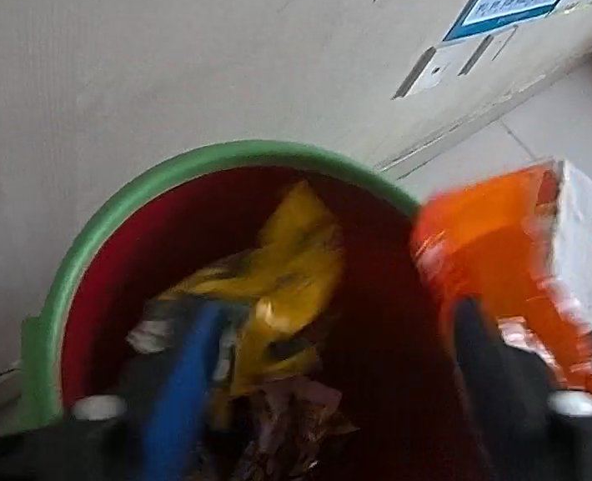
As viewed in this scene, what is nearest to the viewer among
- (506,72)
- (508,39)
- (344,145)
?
(344,145)

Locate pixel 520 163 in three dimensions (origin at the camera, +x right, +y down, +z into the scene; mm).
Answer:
(561, -184, 1188)

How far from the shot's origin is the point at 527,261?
14.4 cm

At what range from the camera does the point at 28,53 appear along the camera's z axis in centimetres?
22.0

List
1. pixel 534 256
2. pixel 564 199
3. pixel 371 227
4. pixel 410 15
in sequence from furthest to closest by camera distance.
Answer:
pixel 410 15 → pixel 564 199 → pixel 371 227 → pixel 534 256

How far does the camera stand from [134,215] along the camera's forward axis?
0.809 feet

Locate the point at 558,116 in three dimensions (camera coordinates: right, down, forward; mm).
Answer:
(792, -363, 1376)

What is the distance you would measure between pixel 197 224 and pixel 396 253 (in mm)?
122

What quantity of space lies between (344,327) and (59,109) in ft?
0.809

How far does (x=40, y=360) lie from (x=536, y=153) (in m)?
1.309

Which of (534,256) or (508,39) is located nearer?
(534,256)

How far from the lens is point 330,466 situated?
37.7 cm

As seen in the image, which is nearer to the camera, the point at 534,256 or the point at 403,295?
the point at 534,256

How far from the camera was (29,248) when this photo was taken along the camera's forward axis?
0.360m

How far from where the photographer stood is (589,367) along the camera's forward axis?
0.499 feet

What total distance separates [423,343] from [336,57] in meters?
0.265

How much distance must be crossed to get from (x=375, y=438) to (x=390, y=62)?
0.382 meters

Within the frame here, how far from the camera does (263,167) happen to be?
11.07 inches

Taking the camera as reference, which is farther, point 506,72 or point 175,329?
point 506,72

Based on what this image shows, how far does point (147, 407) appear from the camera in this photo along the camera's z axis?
0.083m

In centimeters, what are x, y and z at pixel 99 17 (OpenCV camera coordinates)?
(-10.4, -11.1, 23.3)

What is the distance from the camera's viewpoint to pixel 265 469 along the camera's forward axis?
357mm

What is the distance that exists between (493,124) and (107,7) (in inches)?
45.99
